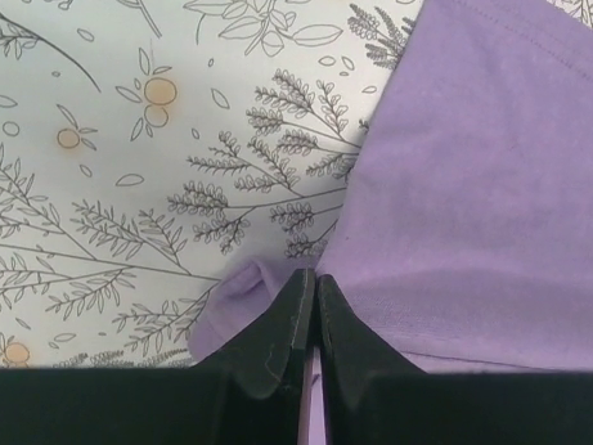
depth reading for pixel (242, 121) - 21.2 centimeters
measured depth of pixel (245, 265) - 22.3 centimeters
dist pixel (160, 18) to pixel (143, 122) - 4.2 centimeters
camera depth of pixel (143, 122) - 21.0 centimeters
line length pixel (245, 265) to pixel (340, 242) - 4.3 centimeters
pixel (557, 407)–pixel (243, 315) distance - 19.4 centimeters
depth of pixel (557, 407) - 3.1 centimeters
